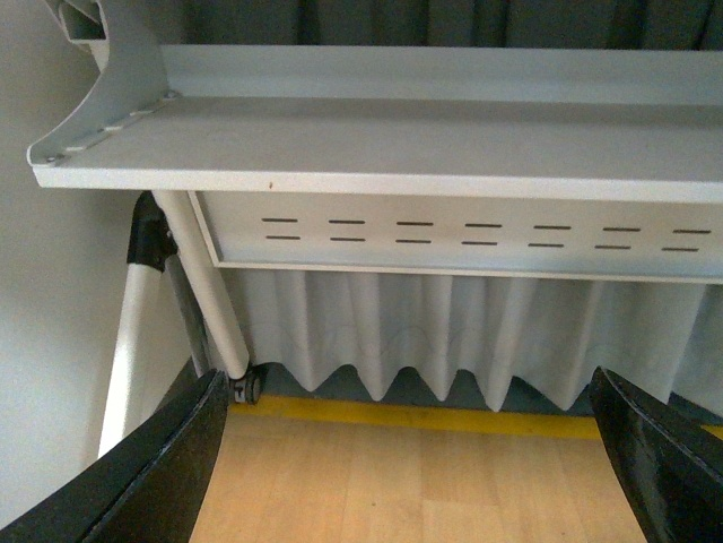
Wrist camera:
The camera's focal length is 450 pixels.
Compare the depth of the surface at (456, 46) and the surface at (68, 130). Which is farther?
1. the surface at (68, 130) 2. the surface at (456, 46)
2
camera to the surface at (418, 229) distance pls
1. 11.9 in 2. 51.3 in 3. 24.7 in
3
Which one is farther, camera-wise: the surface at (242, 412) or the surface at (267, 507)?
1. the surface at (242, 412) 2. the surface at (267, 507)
1
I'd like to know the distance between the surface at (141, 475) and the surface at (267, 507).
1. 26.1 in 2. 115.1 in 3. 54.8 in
1
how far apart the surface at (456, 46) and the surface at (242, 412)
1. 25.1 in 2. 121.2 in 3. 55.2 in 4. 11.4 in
1
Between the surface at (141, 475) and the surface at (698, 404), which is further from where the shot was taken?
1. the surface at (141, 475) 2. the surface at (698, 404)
2
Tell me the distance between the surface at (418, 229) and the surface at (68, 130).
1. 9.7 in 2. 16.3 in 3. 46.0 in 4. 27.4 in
2
